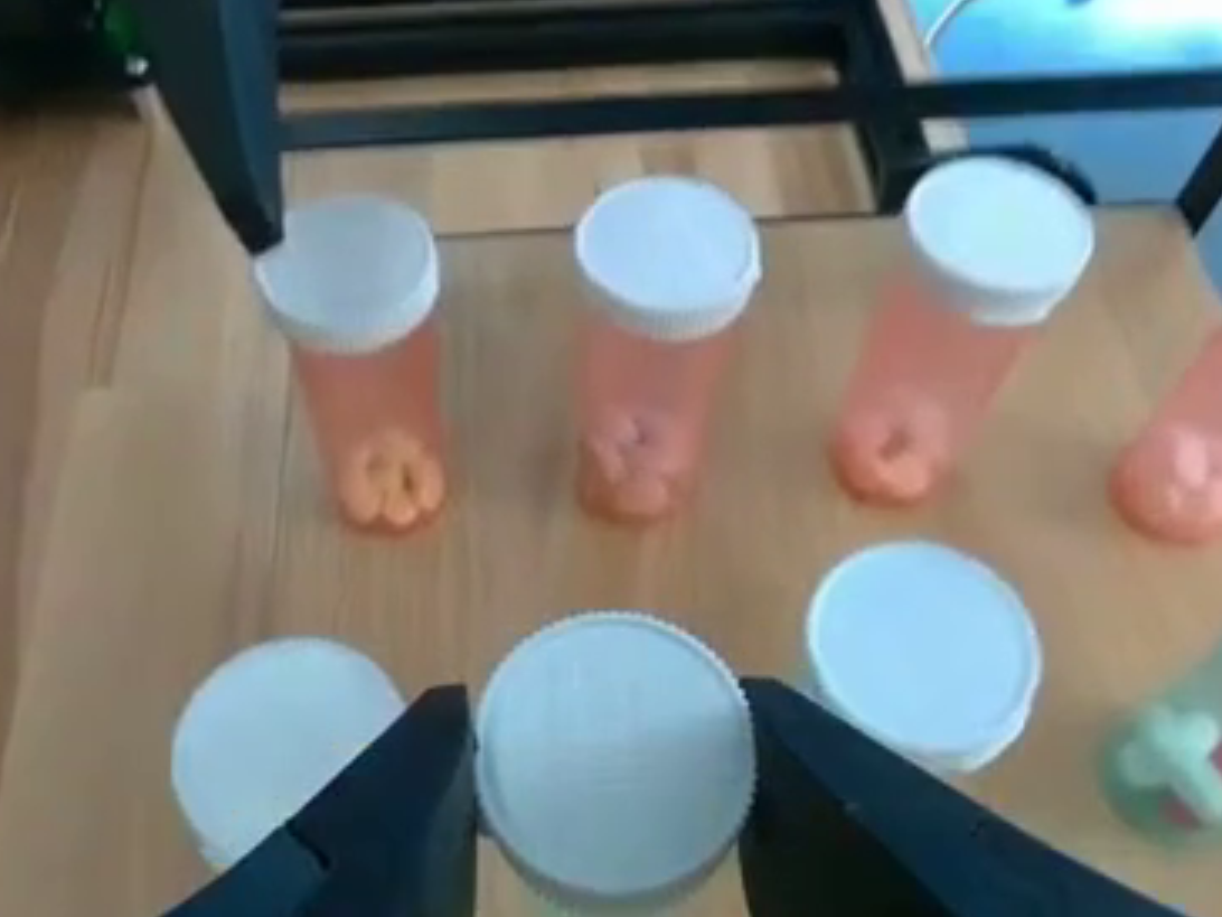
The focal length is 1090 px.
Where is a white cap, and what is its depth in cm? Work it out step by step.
Pixel: (669, 250)
Opposite edges: (579, 260), (760, 260)
Size in the image = 760 - 579 = 181 px
Real size ≈ 2.6 cm
Depth = focal length · real size / size in the image = 1090 · 2.6 / 181 = 15.7 cm
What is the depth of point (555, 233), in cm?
24.3
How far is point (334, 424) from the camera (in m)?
0.177
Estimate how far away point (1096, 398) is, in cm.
21.5
